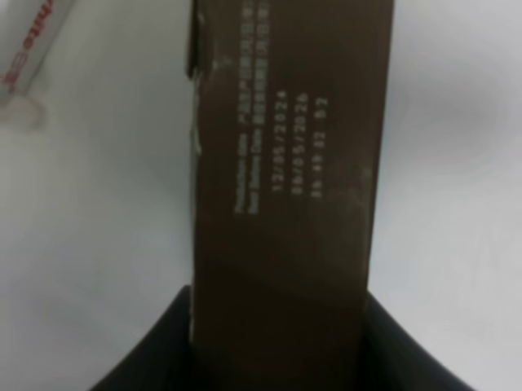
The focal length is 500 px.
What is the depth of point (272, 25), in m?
0.083
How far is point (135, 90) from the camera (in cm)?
15.6
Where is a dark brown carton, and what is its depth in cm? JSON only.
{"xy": [290, 72], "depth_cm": 8.3}
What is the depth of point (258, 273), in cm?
8.7
